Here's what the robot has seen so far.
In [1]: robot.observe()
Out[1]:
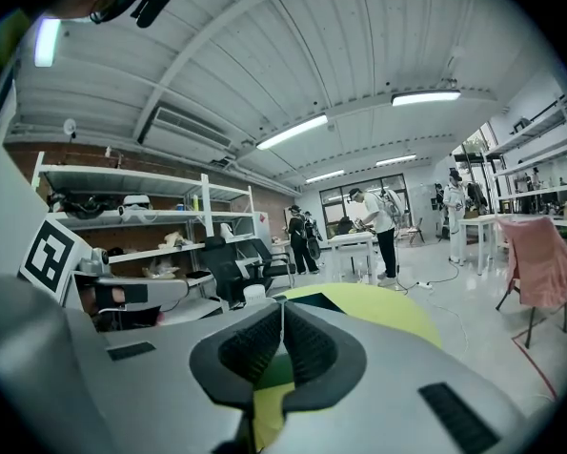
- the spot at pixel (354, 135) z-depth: 307 centimeters
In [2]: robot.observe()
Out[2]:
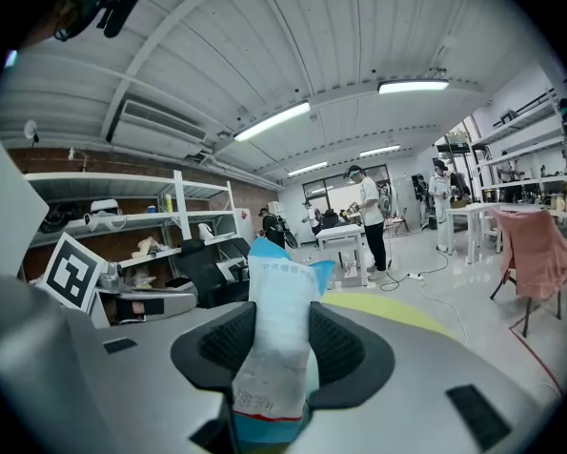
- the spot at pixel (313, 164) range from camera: 454 centimeters
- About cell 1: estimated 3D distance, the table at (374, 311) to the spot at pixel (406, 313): 11 centimeters
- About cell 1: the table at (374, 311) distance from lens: 42 centimeters
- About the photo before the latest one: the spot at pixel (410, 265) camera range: 228 centimeters
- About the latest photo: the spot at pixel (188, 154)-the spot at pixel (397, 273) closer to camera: the spot at pixel (397, 273)
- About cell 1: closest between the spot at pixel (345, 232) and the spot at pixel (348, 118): the spot at pixel (348, 118)
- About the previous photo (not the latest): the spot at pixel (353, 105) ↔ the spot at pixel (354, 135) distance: 130 centimeters
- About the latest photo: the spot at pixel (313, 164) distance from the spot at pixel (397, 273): 395 centimeters
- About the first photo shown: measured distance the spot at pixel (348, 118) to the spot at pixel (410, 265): 323 centimeters
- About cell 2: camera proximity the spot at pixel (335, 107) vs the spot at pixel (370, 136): the spot at pixel (335, 107)
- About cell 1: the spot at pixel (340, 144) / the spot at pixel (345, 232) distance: 274 centimeters
